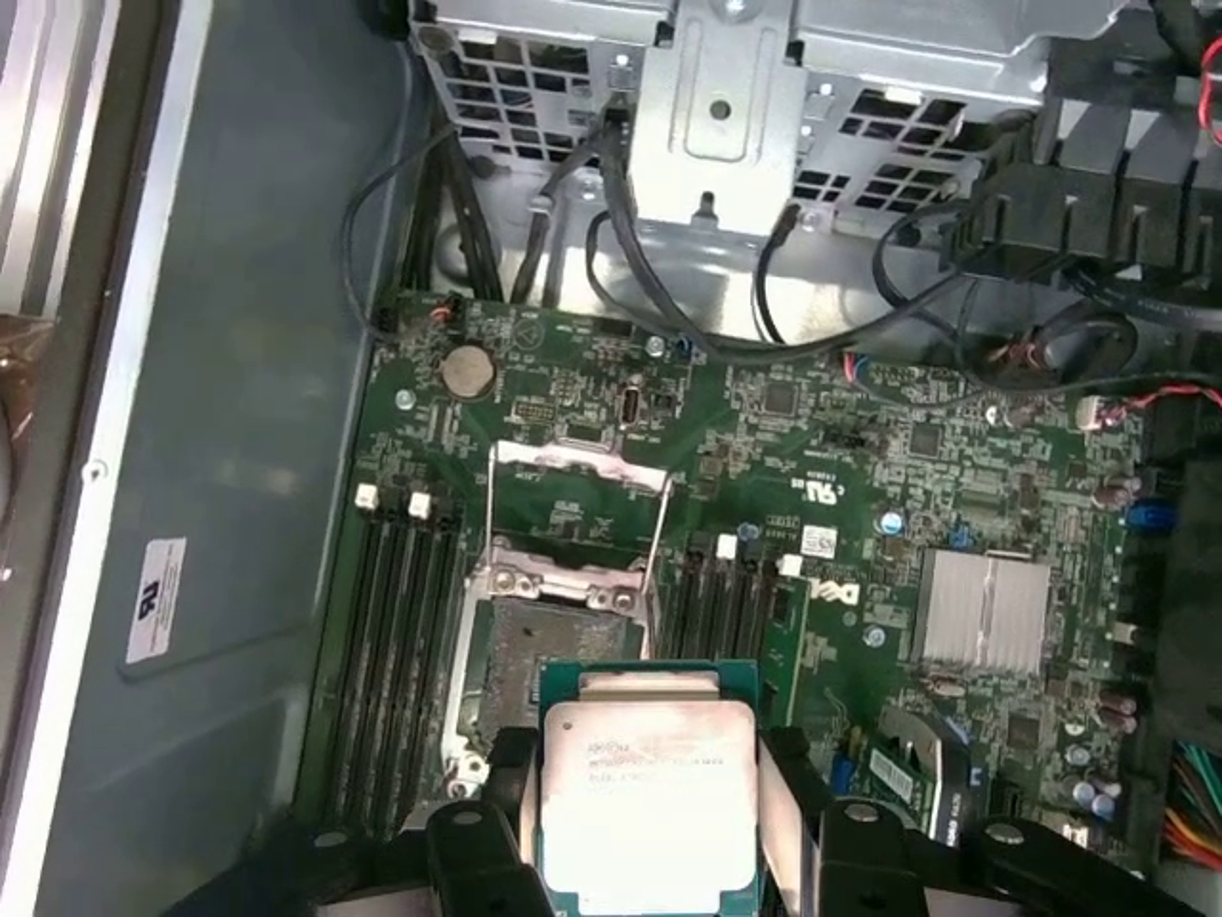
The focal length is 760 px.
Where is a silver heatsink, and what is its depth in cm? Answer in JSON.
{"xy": [982, 612], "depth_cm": 28.0}
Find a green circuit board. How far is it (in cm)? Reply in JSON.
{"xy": [787, 459], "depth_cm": 29.6}
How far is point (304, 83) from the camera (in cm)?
21.5
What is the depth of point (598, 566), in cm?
29.4
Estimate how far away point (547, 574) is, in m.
0.282
